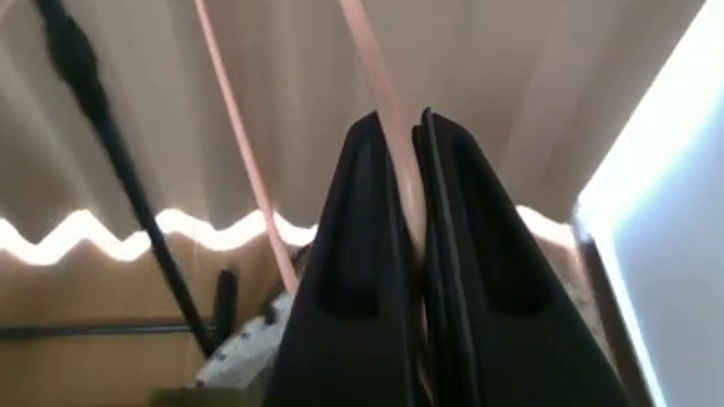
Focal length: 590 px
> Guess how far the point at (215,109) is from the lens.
0.971 m
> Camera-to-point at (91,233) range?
1.186 m
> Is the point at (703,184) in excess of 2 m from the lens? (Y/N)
N
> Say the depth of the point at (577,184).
1.184 m
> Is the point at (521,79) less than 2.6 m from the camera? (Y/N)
Y
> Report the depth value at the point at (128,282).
1.146 m
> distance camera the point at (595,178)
1.147 m
